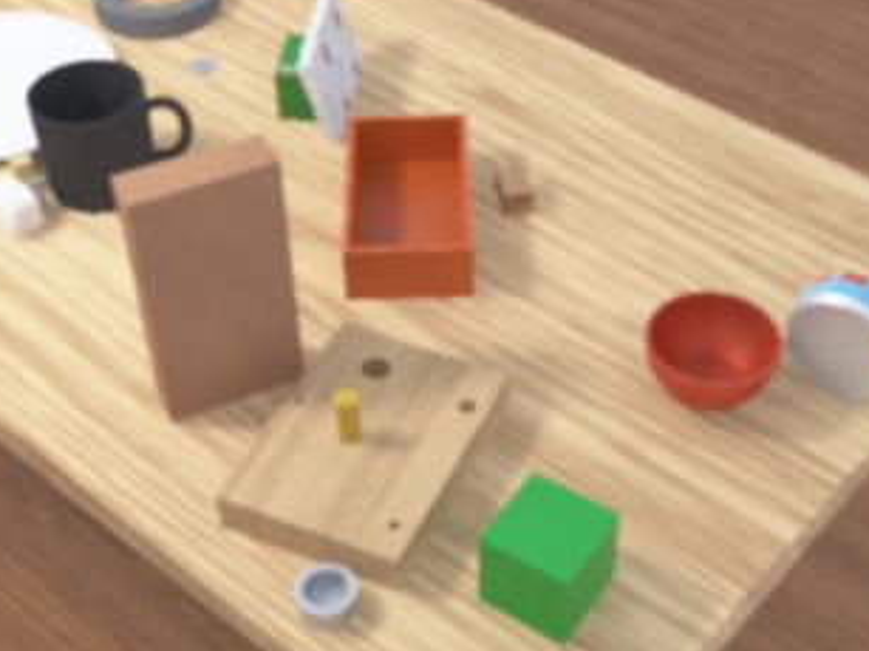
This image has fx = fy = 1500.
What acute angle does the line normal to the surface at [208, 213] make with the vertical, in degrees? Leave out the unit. 90
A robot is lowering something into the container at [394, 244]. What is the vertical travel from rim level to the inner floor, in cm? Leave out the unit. 4
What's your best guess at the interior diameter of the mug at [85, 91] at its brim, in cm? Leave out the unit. 8
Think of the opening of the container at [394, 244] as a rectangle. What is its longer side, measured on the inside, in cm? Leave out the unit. 15
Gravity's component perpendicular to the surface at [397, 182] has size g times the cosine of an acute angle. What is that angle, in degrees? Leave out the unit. 0
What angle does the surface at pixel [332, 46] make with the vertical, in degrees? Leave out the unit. 16
